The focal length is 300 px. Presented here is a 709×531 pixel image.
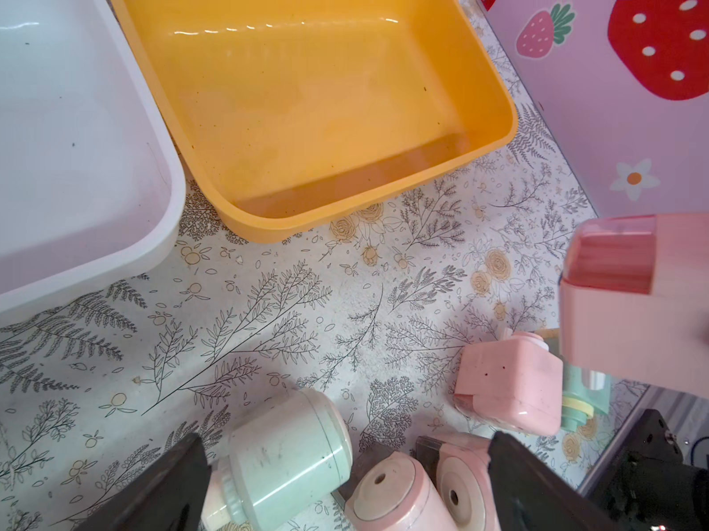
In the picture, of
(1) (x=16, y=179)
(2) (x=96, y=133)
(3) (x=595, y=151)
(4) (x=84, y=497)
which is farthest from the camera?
(3) (x=595, y=151)

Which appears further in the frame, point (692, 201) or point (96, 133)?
point (692, 201)

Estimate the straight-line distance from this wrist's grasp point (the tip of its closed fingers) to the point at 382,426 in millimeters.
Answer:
186

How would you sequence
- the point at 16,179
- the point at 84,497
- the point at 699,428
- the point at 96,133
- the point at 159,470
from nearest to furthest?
the point at 159,470 → the point at 84,497 → the point at 16,179 → the point at 96,133 → the point at 699,428

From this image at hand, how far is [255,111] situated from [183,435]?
0.891 ft

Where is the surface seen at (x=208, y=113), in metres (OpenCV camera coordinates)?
(-0.136, -0.132, 0.279)

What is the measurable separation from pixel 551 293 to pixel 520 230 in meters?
0.083

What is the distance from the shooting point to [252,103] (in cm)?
29.7

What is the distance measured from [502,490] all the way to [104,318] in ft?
0.850

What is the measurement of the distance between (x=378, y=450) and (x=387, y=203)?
0.224m

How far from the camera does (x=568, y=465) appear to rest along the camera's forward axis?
0.313 meters

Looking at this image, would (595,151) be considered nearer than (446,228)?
No

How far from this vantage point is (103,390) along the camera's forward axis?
0.663 ft

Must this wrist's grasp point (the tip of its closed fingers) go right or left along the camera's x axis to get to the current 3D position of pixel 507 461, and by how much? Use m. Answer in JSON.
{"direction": "right", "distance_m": 0.046}

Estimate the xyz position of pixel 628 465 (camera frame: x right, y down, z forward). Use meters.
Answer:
(0.314, 0.214, 0.336)

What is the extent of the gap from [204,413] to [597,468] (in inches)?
16.14

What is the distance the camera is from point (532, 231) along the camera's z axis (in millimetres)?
391

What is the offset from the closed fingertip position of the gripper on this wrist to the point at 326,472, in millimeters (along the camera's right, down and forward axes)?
(-15, 53, 65)

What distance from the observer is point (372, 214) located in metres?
0.313

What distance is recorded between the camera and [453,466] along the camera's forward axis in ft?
0.719

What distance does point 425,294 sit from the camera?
12.19 inches

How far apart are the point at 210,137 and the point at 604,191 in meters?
0.590

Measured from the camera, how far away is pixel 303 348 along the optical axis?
25.4cm

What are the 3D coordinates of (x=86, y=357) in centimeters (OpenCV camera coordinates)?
(-18.6, 6.0, 20.4)

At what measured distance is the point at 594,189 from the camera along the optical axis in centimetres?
50.7

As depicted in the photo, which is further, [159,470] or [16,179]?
[16,179]

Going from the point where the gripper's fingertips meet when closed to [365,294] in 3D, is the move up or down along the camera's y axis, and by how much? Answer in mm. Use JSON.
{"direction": "up", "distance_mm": 26}
